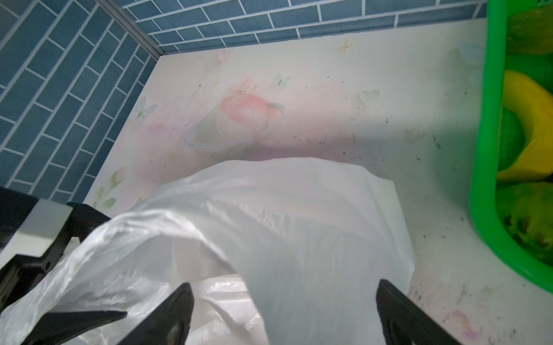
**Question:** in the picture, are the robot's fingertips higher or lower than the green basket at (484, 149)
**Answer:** lower

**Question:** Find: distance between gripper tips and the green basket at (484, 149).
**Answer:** 23.0 centimetres

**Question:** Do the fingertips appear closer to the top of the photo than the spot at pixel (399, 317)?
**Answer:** yes

